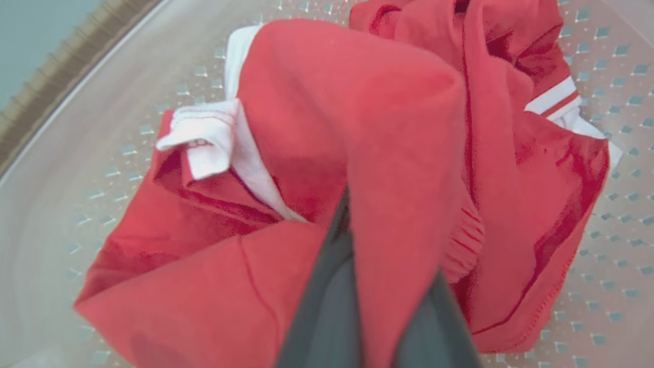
### What's the 3D distance the surface at [123, 80] to the surface at [51, 308]? Reply in plain English.
About 0.100 m, straight-line.

### Let me know the depth of the surface at [51, 308]. Reply in plain English.
It's roughly 0.174 m from the lens.

### Could you estimate how far the surface at [64, 316] is from the camera? Reply in plain English.
0.177 m.

### So how far away from us is the surface at [558, 61] in this picture? Reply in plain English.
It's roughly 0.184 m from the lens.

